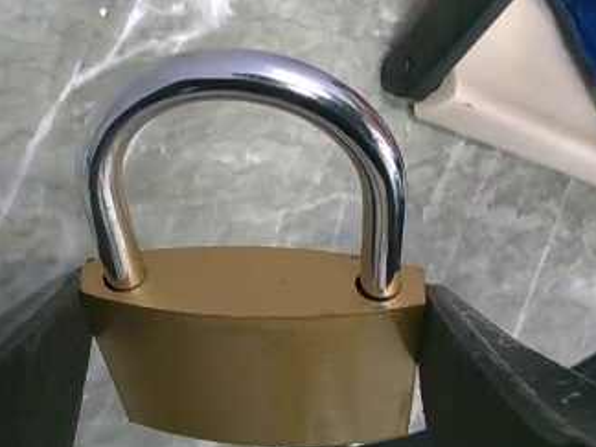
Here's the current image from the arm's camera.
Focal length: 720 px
What's the distance to the point at column 435, row 149 from the camera position in cm? Roughly is fine. Number only.
35
Along the viewing direction, how far away is the point at column 379, row 363 in cm? Roughly is fine. Number only.
14
how far away is the point at column 118, row 184 from the camera in this shot
(in cm) Roughly is fine. Number only.
12
does the point at column 341, row 422 sit further than 10 centimetres away from the lens
Yep.
distance camera the point at column 70, row 282
(in cm) Roughly is fine. Number only.
14
What depth would a depth sensor at the camera report for the point at column 230, row 280 in cm? Roughly is fine. Number only.
14
